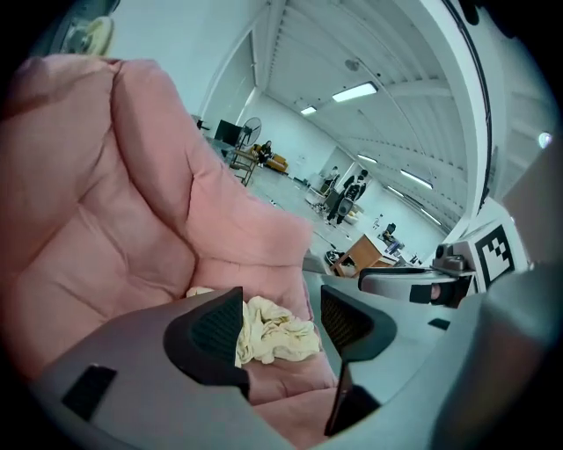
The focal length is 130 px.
[request] What depth does the camera see the point at (222, 250) at?
[1] 1.2 feet [2] 0.8 feet
[reply] 1
[request] What's the distance from my viewpoint to the point at (292, 192)?
[1] 14.6 feet [2] 7.3 feet [3] 10.3 feet
[reply] 1
[request] Distance of the point at (364, 123) from the lens?
[1] 18.8 feet [2] 9.4 feet
[reply] 2
[request] How much distance separates the camera from the point at (185, 244)?
[1] 1.9 feet [2] 1.0 feet
[reply] 2
